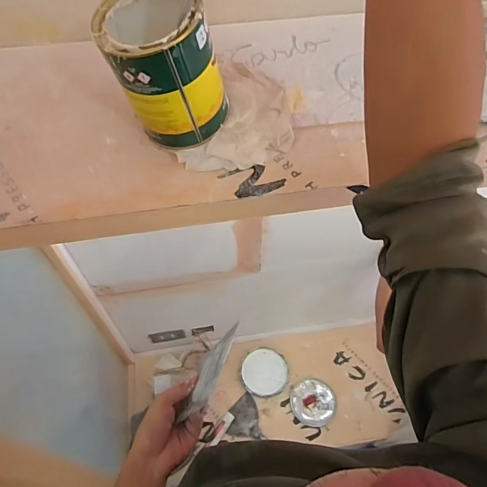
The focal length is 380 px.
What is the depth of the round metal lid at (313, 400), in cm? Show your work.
Edges: (312, 378), (313, 427)
True size: about 16.6 cm
Size in the image = sqrt((313 - 312)^2 + (427 - 378)^2) = 49 px
Depth = focal length * true size / size in the image = 380 * 16.6 / 49 = 128.7 cm
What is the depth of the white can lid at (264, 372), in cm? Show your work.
Edges: (264, 347), (264, 397)
True size: about 18.1 cm
Size in the image = 397 - 347 = 50 px
Depth = focal length * true size / size in the image = 380 * 18.1 / 50 = 137.6 cm
